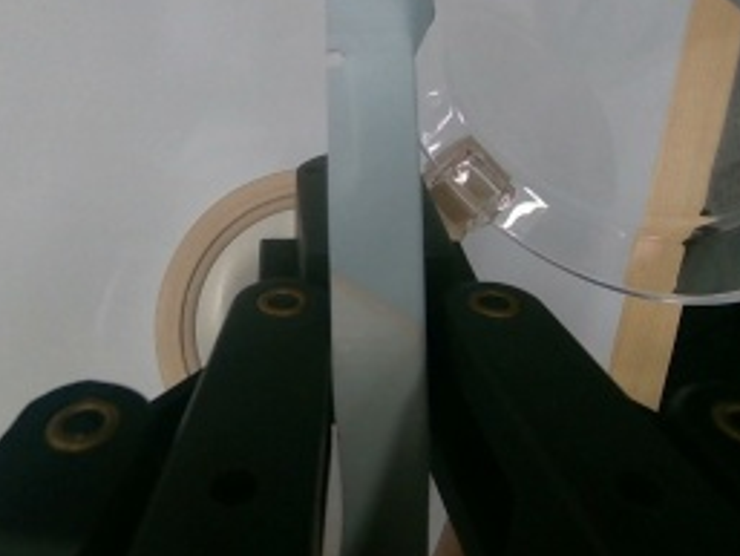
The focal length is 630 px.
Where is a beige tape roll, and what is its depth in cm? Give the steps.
Position in the image: (263, 200)
Edges: (158, 360), (265, 176)
Apparent size = sqrt((265 - 158)^2 + (360 - 176)^2) = 213 px
Actual size ≈ 5.2 cm
Distance from the camera = focal length * actual size / apparent size = 630 * 5.2 / 213 = 15.4 cm
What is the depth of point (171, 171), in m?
0.248
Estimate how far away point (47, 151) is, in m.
0.245
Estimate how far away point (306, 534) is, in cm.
4.9
